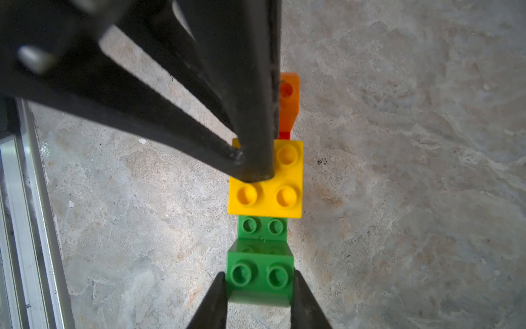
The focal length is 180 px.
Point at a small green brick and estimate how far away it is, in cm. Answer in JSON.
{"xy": [260, 262], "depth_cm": 8.5}
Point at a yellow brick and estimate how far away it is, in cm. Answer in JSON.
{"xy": [272, 198], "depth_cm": 8.7}
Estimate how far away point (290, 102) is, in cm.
9.9
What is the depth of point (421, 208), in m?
0.210
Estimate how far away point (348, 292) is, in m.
0.200
